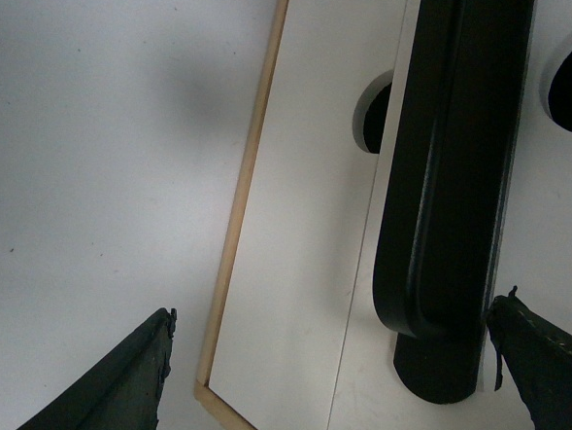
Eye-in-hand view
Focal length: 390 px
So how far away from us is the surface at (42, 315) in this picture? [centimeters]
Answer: 20.2 centimeters or so.
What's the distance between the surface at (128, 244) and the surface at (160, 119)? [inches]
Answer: Straight line: 3.1 inches.
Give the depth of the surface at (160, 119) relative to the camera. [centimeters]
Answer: About 24.0 centimeters from the camera.
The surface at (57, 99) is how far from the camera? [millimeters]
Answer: It's 205 millimeters away.
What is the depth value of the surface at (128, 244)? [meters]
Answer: I'd estimate 0.229 meters.
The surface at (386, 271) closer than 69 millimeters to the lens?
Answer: Nope.
